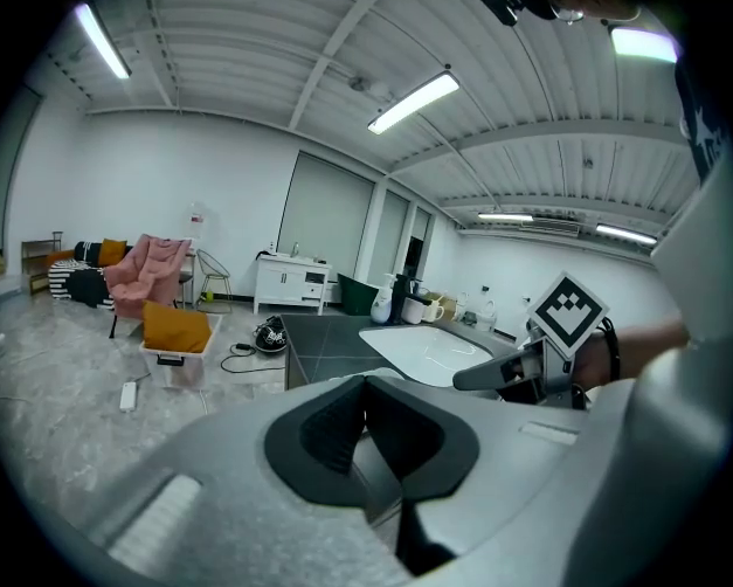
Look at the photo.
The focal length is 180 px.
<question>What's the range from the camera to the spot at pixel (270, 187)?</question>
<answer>2228 mm</answer>
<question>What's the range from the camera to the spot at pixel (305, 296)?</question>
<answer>2479 mm</answer>
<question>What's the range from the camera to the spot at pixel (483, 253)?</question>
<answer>4272 mm</answer>
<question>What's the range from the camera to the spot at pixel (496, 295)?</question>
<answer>3981 mm</answer>
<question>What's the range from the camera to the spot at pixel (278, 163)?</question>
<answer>2176 mm</answer>
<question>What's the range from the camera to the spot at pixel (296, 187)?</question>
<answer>2513 mm</answer>
